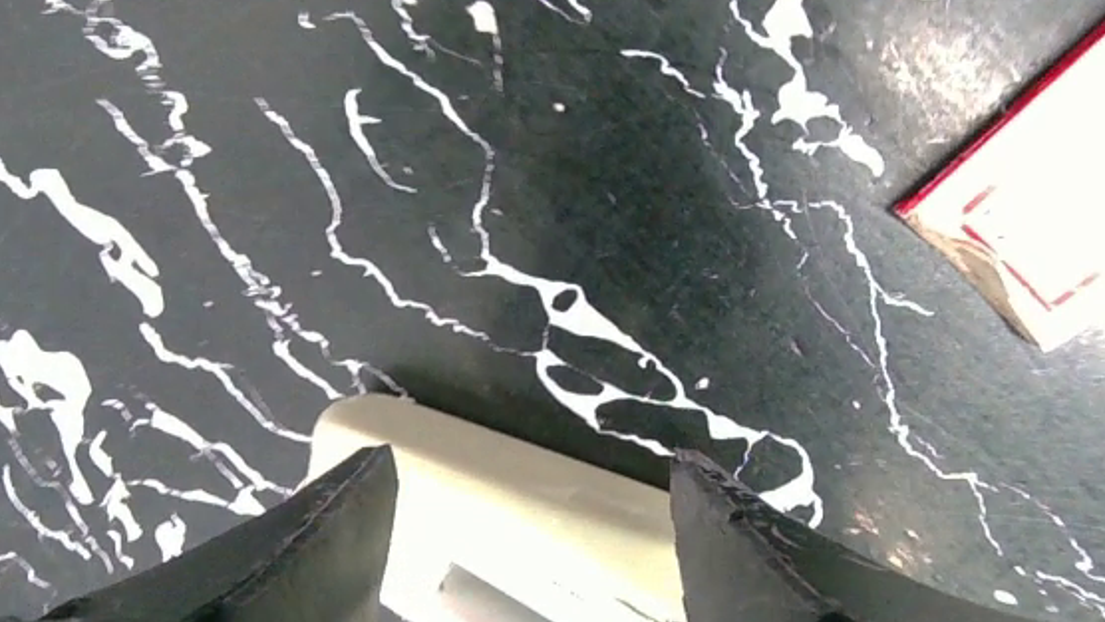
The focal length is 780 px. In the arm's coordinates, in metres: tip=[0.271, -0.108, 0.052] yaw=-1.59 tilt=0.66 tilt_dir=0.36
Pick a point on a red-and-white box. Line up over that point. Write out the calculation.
Red-and-white box: pixel (1050, 211)
Going straight down, the gripper lands at: (580, 394)
Error right in the picture ≈ 0.091 m
Error up in the picture ≈ 0.048 m
Picture right, in the arm's axes = (cos(yaw), sin(yaw)) = (cos(-1.59), sin(-1.59)) = (-0.019, -1.000)
Picture up, in the arm's axes = (-sin(yaw), cos(yaw)) = (1.000, -0.019)
Move = error right × picture right + error up × picture up = 0.091 × (-0.019, -1.000) + 0.048 × (1.000, -0.019) = (0.046, -0.092) m
Target = tip + move = (0.271, -0.108) + (0.046, -0.092) = (0.317, -0.200) m
Length of the move = √(0.046² + (-0.092)²) = 0.103 m
Already lined up (within 0.02 m)? 0.103 ≥ 0.02, so no
